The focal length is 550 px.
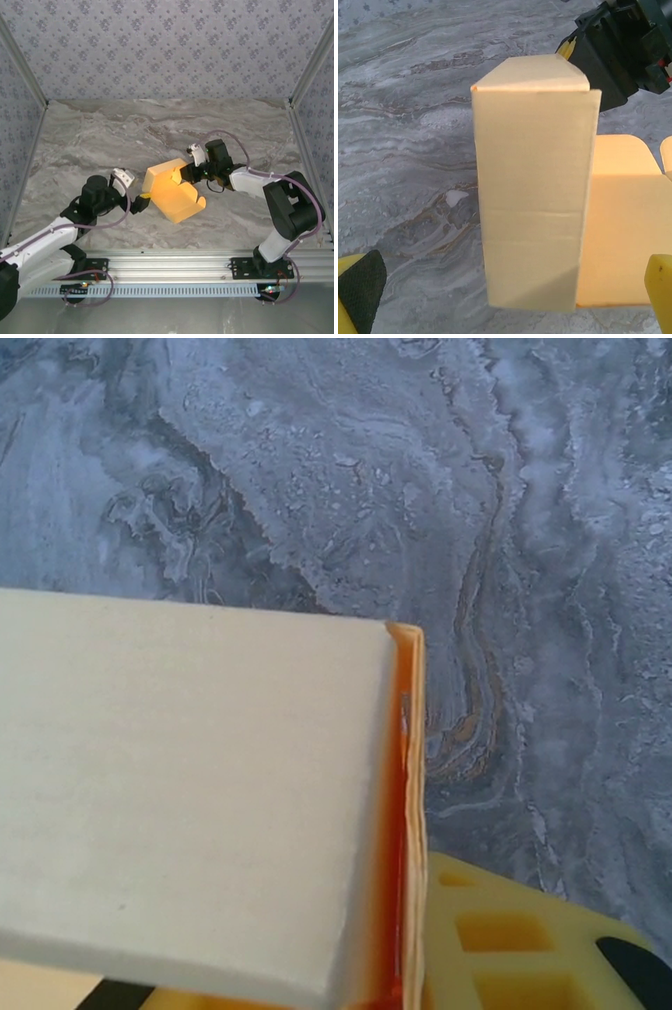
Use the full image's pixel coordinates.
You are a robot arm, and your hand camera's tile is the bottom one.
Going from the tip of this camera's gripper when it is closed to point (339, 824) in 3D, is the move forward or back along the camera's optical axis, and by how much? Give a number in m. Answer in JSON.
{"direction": "back", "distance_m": 0.042}

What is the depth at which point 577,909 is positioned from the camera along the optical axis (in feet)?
0.22

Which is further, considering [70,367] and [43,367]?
[43,367]

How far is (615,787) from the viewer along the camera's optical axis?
14.1 cm

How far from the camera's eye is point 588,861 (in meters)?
0.14

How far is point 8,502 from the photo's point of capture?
40.6 centimetres

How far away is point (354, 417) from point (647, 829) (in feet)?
0.68

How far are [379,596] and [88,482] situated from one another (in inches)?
9.67

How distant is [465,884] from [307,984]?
3.9 centimetres

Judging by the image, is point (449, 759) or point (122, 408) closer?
point (449, 759)

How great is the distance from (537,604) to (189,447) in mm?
227

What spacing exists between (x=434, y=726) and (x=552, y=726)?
3.7 cm

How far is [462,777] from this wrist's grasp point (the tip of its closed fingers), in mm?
78

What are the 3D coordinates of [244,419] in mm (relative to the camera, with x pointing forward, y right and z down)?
(294, -48, -135)

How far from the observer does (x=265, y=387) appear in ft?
0.97

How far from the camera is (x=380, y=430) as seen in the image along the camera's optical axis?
0.24 metres

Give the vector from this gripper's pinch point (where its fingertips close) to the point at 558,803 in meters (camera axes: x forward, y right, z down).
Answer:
(0.055, 0.053, 0.001)

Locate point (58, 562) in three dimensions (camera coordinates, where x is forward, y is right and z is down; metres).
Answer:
(0.339, -0.165, -0.066)

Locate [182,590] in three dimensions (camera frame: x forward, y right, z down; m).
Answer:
(0.268, -0.073, -0.040)

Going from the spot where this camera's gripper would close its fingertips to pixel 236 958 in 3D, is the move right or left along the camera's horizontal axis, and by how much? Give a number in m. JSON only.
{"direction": "left", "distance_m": 0.017}

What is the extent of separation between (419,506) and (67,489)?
0.27 meters

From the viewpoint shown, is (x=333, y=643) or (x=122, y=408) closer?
(x=333, y=643)

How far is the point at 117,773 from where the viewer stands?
0.180 ft

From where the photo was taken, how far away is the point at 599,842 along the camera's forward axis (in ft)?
0.46

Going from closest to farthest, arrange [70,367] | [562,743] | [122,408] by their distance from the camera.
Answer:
[562,743] < [122,408] < [70,367]

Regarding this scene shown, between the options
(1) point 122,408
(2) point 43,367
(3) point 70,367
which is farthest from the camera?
(2) point 43,367

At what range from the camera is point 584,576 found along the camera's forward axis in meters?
0.17
